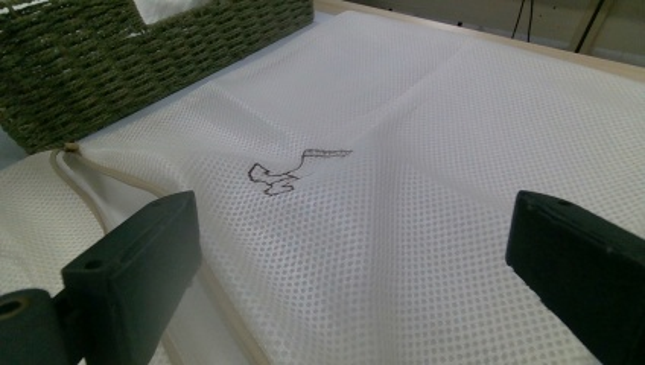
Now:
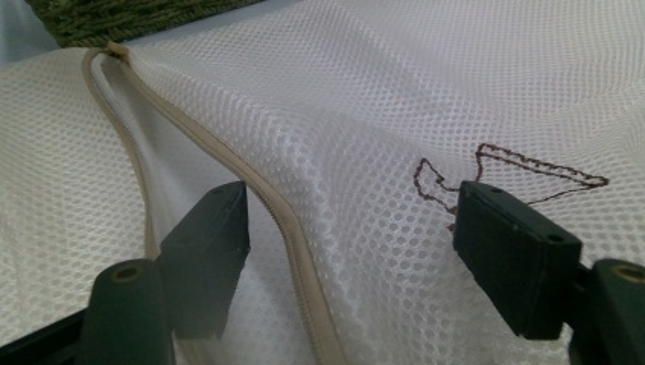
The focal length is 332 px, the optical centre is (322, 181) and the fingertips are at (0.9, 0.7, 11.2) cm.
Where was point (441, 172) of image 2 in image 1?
[268, 168]
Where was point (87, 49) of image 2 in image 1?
[51, 150]
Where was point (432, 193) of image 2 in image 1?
[259, 179]
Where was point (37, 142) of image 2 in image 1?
[26, 213]
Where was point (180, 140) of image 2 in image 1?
[118, 188]
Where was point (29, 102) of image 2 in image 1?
[16, 191]
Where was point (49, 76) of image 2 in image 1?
[27, 173]
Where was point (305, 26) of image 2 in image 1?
[197, 106]
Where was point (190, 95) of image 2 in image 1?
[121, 160]
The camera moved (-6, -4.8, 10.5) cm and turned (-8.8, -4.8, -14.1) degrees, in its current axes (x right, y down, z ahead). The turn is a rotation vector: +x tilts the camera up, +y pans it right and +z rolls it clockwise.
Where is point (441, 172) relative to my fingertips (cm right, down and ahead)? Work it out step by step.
In image 1: (268, 168)
Lens distortion: small
With the camera's turn undone = (268, 168) rotated by (8.8, 4.8, 14.1) degrees = (306, 107)
Shift in x = 306 - 441 = -135 px
Pixels from centre = 306 - 322 = -16 px
Depth = (focal length · move right - pixels from centre · move ahead) / shift = (332 · (-6) - (-16) · 10.5) / (-135) = (-1992 - (-168)) / (-135) = -1824 / (-135) = 13.5 cm
Right of the camera = (x - centre x) · depth / focal length = (441 - 322) · 13.5 / 332 = 4.8 cm
Down from the camera = (y - centre y) · depth / focal length = (172 - 181) · 13.5 / 332 = -0.4 cm
From the fingertips = (right, down, depth) - fingertips = (4.8, -0.4, 13.5) - (0.9, 0.7, 11.2) = (3.9, -1.1, 2.3) cm
Would closing now pinch that exact spot? no
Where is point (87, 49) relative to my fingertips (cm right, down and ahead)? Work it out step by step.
In image 1: (51, 150)
Lens distortion: small, but the shift is too small to rely on once the turn is undone
Depth by eye ≈ 17.3 cm
Right of the camera ≈ -12.4 cm
Down from the camera ≈ -7.0 cm
From the fingertips = (right, down, depth) - fingertips = (-12.4, -7.0, 17.3) - (0.9, 0.7, 11.2) = (-13.3, -7.7, 6.1) cm
Would closing now pinch that exact spot? no
